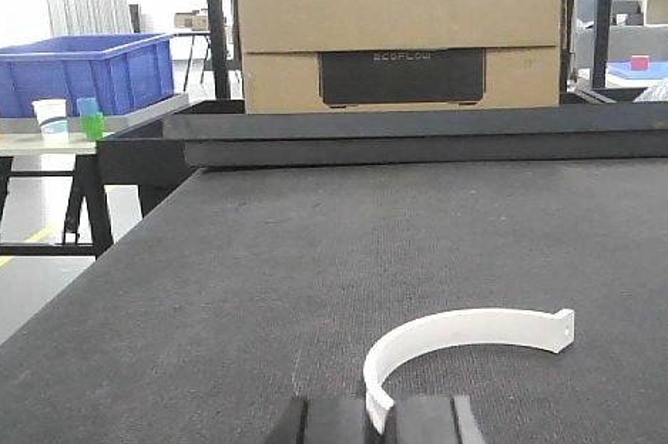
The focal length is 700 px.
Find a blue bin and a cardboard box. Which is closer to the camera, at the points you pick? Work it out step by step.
Blue bin: pixel (117, 69), depth ~ 163.8 cm
Cardboard box: pixel (418, 32), depth ~ 101.0 cm
Compare the depths: 101.0 < 163.8
Answer: cardboard box
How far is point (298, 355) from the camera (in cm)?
49.9
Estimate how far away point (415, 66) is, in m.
1.024
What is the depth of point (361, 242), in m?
0.722
